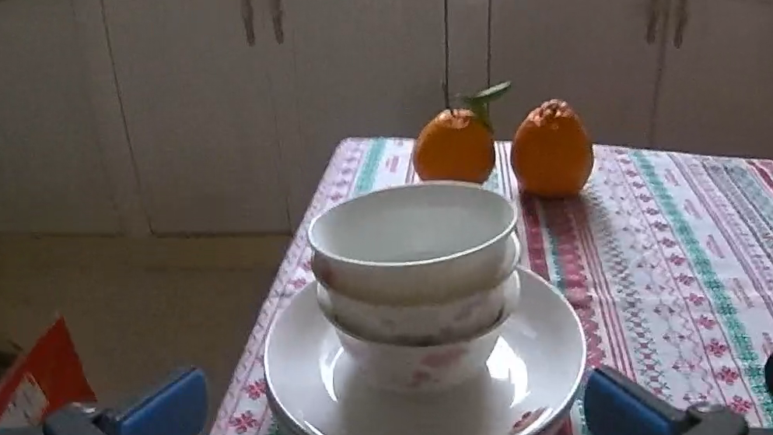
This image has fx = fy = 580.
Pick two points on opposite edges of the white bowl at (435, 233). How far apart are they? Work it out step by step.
Actual span ~ 9.5 cm
Edge pixels: (313, 251), (514, 236)
Span in the image = sqrt((514 - 313)**2 + (251 - 236)**2) = 202 px
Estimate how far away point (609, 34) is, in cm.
108.9
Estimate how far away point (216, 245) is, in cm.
139.0
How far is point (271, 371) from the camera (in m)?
0.304
